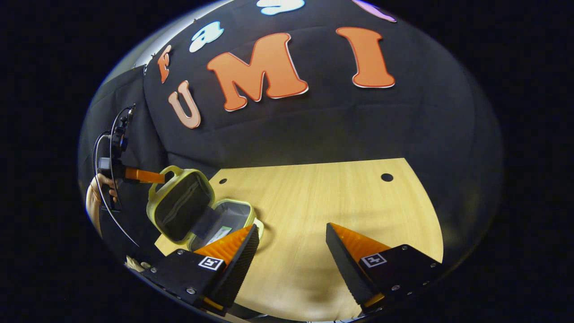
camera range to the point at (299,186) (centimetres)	60.2
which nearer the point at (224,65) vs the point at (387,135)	point at (224,65)
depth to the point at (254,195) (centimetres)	62.2
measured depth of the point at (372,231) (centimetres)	33.7
